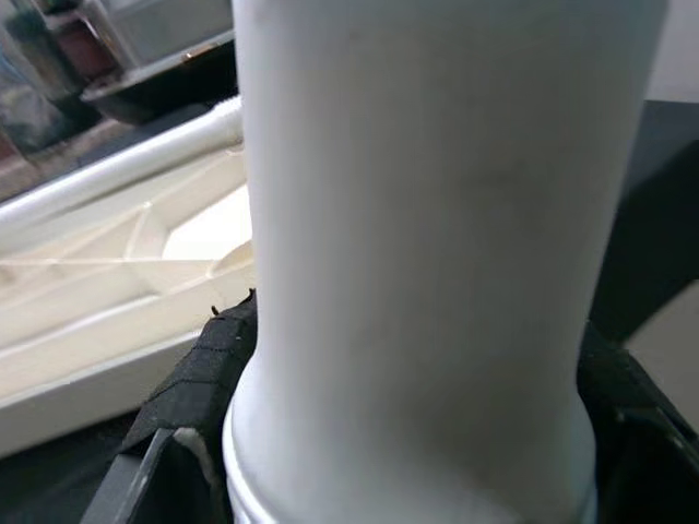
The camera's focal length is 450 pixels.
Query: Which has the larger distance to the camera, the surface at <377, 436> or the surface at <61, 412>?
a. the surface at <61, 412>
b. the surface at <377, 436>
Result: a. the surface at <61, 412>
Query: What's the range from the camera to the surface at <521, 109>?
a. 4.8 cm
b. 10.3 cm
c. 1.0 cm
d. 2.2 cm
Result: a. 4.8 cm
Query: Say the depth of the surface at <457, 448>.
a. 1.9 cm
b. 1.0 cm
c. 6.2 cm
d. 3.4 cm
Result: c. 6.2 cm
Query: What's the camera depth reading for the surface at <497, 243>?
a. 5.3 cm
b. 2.9 cm
c. 0.8 cm
d. 1.5 cm
Result: a. 5.3 cm
Query: Give me the depth of the surface at <329, 379>.
a. 6.1 cm
b. 12.7 cm
Result: a. 6.1 cm
Query: Tell me the distance from the camera to the surface at <446, 394>.
a. 6.0 cm
b. 10.3 cm
Result: a. 6.0 cm
